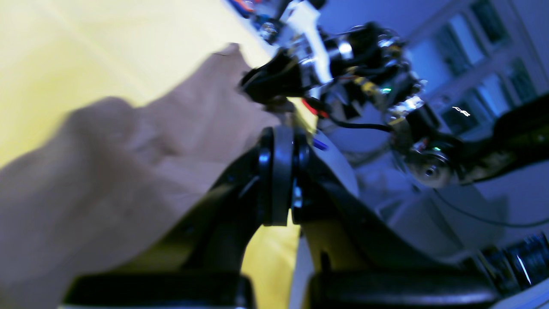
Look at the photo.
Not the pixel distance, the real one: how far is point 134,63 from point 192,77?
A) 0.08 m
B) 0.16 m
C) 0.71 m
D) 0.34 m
A)
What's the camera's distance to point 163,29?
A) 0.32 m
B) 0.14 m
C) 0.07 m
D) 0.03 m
A)
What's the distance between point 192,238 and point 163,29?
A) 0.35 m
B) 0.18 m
A)
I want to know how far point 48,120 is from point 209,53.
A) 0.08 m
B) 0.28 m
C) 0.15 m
B)
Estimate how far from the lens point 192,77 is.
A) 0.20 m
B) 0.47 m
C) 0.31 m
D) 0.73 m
C)
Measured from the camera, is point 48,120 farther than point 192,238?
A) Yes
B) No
A)
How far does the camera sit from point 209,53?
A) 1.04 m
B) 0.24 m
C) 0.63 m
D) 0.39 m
D)
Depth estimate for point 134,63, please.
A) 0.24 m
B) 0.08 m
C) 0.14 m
A)
